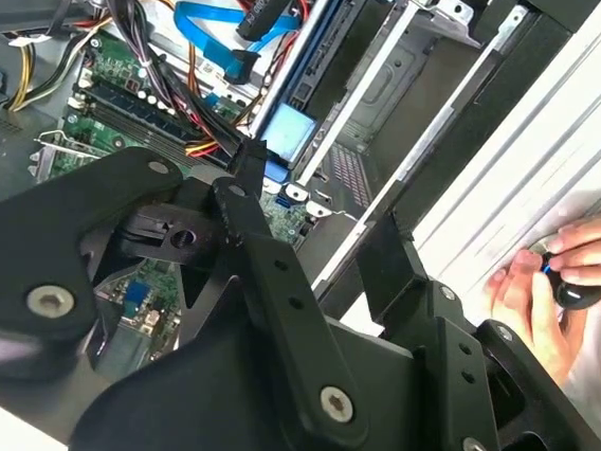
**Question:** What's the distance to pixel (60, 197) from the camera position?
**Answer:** 7.8 cm, roughly.

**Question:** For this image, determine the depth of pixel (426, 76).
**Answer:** It's 31.4 cm away.

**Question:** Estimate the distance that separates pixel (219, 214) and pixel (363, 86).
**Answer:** Best guess: 14.0 cm.

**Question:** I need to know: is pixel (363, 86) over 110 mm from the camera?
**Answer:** Yes

